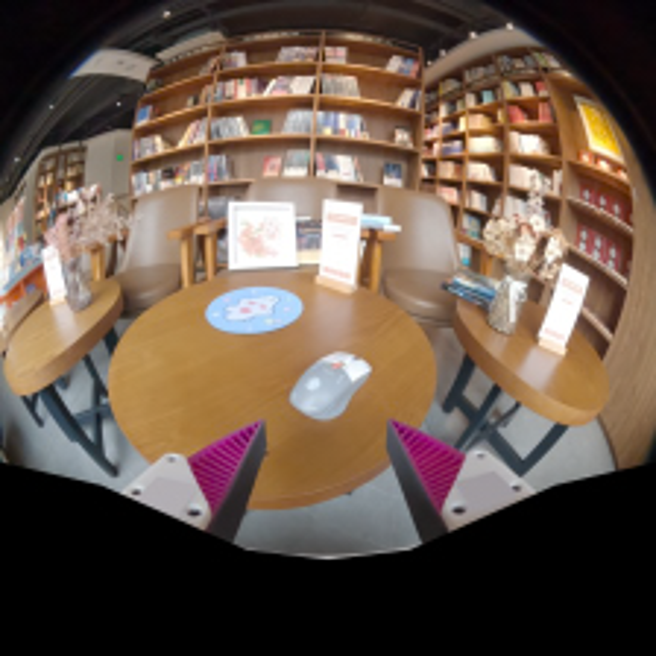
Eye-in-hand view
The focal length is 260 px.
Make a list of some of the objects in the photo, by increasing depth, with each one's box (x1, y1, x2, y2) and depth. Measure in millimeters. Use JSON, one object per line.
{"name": "gray computer mouse", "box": [290, 351, 372, 422], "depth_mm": 303}
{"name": "glass vase", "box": [486, 266, 530, 334], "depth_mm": 469}
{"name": "blue round mouse pad", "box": [205, 287, 302, 334], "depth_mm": 510}
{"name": "white sign stand", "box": [316, 199, 363, 293], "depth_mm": 559}
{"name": "white framed picture", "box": [228, 202, 299, 269], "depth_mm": 988}
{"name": "brown leather chair", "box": [114, 184, 199, 316], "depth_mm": 1078}
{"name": "brown leather chair", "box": [246, 179, 337, 220], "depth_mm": 1112}
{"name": "brown leather chair", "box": [378, 187, 457, 328], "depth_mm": 1150}
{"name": "book", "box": [249, 120, 272, 135], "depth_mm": 1590}
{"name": "book", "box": [384, 161, 401, 187], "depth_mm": 1838}
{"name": "book", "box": [261, 155, 281, 179], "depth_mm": 1841}

